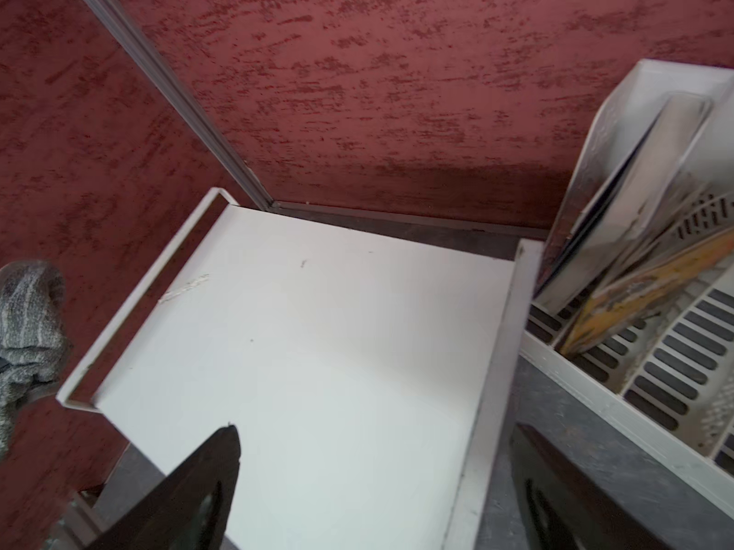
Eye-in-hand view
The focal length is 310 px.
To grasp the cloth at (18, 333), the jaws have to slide left.
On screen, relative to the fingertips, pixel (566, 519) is lower.
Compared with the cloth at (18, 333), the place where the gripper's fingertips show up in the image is lower.
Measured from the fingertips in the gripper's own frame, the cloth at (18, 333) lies 11.7 inches to the left, 2.9 inches down and 5.7 inches forward.
